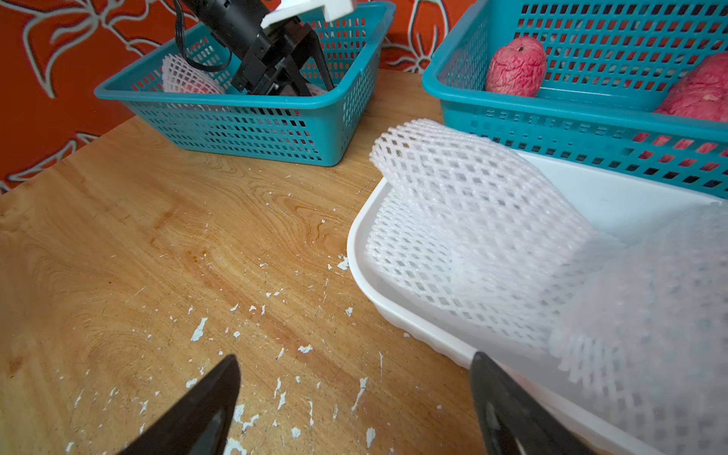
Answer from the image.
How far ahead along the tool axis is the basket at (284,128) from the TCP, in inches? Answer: 9.4 inches.
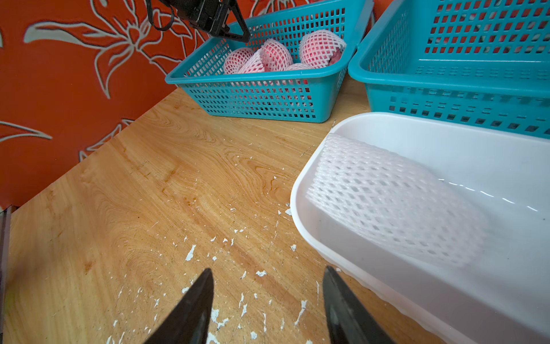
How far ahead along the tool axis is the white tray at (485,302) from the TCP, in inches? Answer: 1.2 inches.
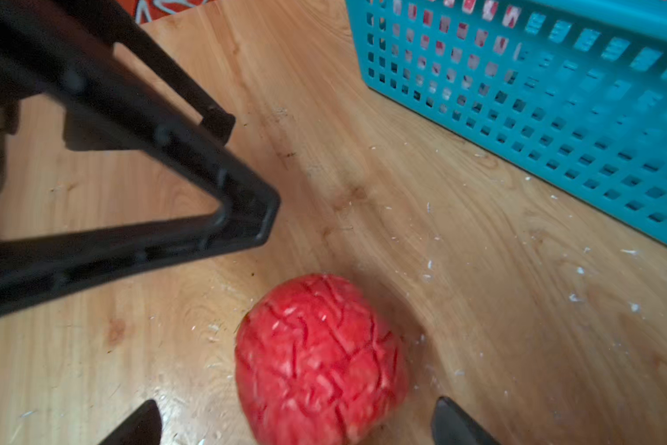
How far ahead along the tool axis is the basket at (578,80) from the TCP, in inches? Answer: 3.6 inches.
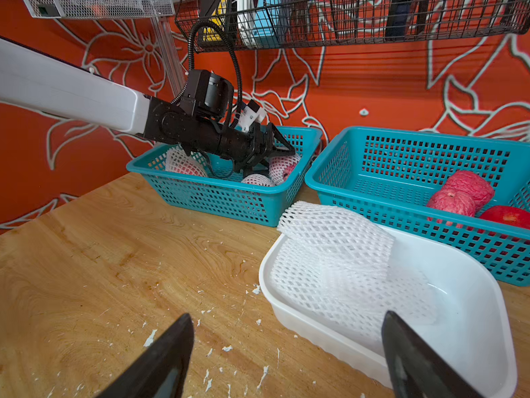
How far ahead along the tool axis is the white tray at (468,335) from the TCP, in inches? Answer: 3.8 inches.
